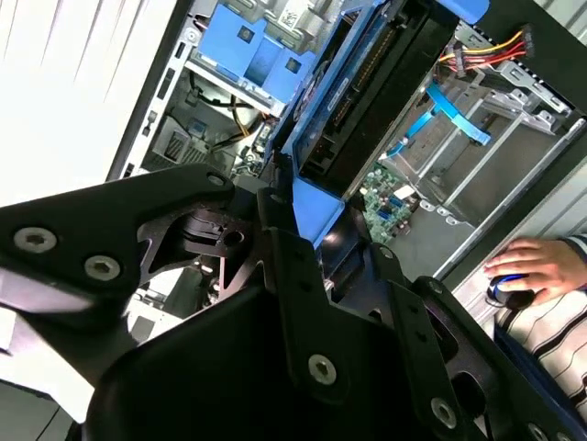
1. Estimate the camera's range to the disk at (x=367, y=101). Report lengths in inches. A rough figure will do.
Approx. 5 in.
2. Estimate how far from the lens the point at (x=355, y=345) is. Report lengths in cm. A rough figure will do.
Approx. 8 cm.
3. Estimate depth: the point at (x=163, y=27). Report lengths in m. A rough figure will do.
Approx. 0.27 m.
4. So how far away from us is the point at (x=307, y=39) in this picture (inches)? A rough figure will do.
Approx. 11 in.
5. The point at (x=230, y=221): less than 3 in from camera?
No.
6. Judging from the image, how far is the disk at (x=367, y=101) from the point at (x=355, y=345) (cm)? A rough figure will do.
Approx. 9 cm.
